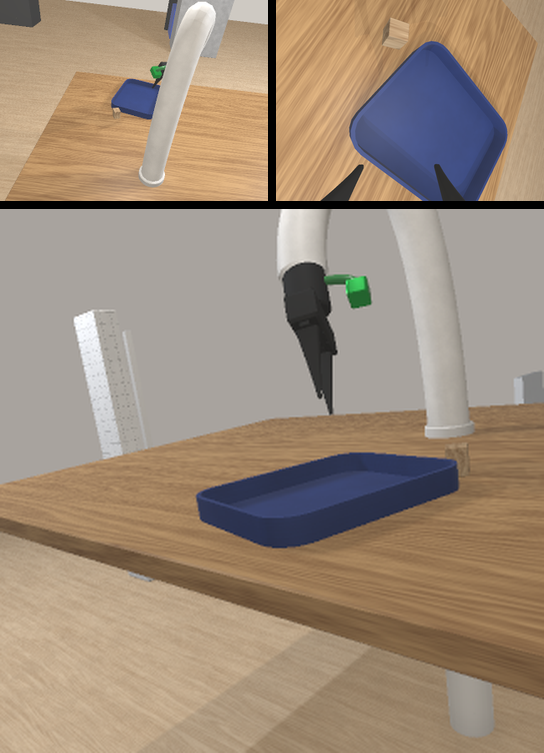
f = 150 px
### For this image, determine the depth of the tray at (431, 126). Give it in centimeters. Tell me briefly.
Depth: 28.3 cm.

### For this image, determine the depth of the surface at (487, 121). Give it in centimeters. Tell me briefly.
Depth: 34.8 cm.

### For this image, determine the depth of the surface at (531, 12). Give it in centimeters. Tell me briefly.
Depth: 161.7 cm.

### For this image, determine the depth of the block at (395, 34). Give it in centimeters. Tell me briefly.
Depth: 22.2 cm.

